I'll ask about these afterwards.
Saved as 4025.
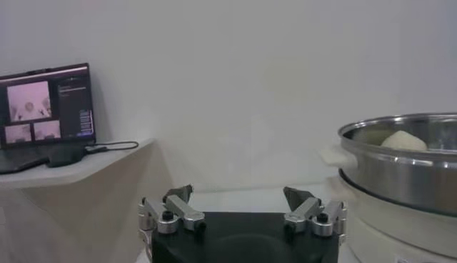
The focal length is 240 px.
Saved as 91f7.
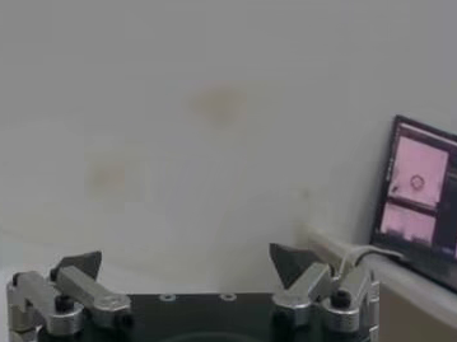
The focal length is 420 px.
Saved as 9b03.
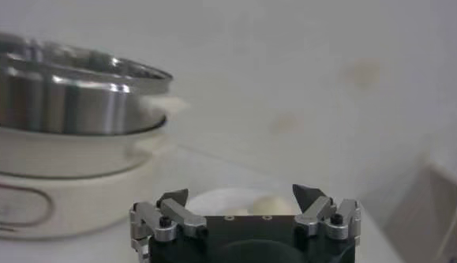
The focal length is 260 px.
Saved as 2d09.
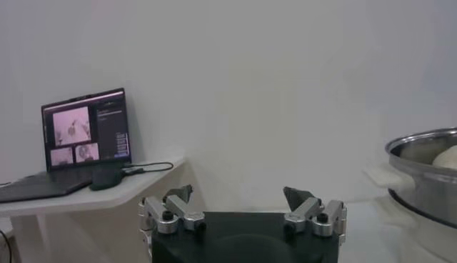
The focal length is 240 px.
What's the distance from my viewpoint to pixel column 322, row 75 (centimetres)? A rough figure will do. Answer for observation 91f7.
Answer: 81
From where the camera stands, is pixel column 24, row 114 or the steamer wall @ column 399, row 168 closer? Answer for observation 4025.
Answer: steamer wall @ column 399, row 168
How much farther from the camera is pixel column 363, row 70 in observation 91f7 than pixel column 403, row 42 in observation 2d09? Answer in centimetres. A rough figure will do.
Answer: 22
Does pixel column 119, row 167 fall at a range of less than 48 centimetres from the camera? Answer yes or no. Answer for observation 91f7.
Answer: No.
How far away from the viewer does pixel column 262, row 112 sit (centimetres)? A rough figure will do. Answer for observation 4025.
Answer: 72
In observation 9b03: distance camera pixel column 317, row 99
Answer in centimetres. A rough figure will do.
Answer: 65
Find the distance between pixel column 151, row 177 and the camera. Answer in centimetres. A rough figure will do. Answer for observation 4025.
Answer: 80
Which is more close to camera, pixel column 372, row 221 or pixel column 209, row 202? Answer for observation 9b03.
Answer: pixel column 209, row 202
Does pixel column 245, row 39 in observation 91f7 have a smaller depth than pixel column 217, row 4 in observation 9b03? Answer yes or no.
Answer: No.
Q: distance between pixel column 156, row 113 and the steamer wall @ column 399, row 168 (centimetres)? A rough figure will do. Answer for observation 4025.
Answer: 66
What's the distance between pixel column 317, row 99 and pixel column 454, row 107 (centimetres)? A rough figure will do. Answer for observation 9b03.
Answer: 33
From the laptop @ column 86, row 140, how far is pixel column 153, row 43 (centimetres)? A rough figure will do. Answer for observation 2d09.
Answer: 41
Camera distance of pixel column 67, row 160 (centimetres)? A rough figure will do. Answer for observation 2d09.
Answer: 83
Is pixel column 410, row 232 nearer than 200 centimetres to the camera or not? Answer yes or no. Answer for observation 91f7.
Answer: Yes.
